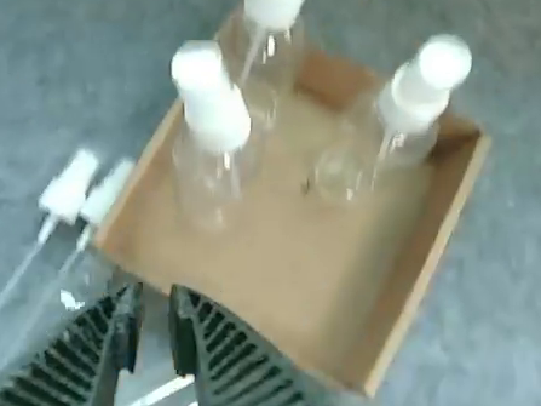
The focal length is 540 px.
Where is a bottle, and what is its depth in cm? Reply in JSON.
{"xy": [390, 127], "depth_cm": 22.3}
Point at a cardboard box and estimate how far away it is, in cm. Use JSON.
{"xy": [331, 280], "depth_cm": 29.9}
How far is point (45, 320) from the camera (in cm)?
29.8
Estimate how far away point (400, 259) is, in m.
0.297
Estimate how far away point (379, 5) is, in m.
0.344
